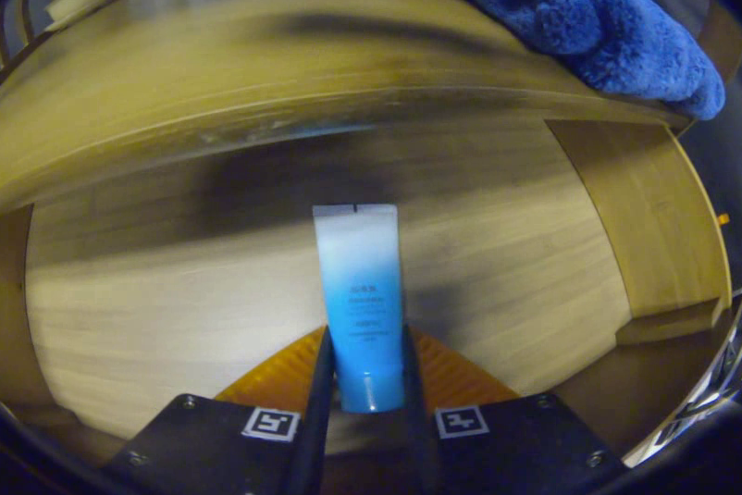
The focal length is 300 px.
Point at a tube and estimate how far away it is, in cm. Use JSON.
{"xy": [360, 292], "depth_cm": 13.2}
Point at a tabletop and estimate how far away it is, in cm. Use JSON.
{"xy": [188, 80], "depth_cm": 6.2}
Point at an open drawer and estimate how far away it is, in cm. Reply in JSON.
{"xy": [142, 292], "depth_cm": 14.2}
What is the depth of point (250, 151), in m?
0.18
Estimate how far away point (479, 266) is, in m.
0.17
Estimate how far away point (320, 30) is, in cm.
7.6
